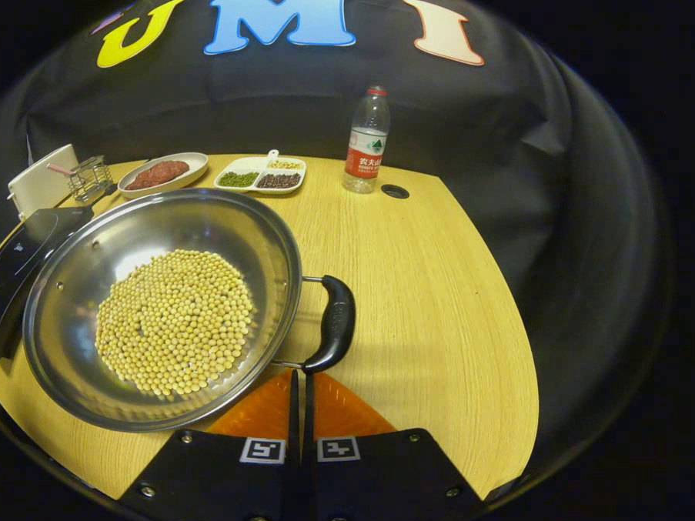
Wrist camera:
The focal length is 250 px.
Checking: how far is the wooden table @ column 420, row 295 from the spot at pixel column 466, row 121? about 19.8 inches
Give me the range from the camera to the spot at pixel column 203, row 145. about 19.7 inches
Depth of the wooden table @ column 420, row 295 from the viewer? about 10.6 inches
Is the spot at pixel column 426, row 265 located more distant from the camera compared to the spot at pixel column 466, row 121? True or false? false
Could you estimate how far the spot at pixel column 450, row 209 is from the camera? about 17.7 inches
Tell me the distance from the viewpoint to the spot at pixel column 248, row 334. about 7.1 inches
